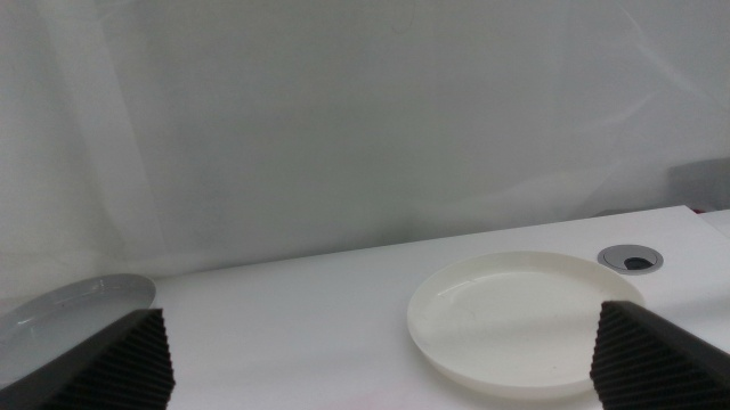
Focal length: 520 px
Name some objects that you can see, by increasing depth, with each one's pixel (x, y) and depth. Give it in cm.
1. white plate: [516, 325]; 42.6 cm
2. white plate: [34, 334]; 55.4 cm

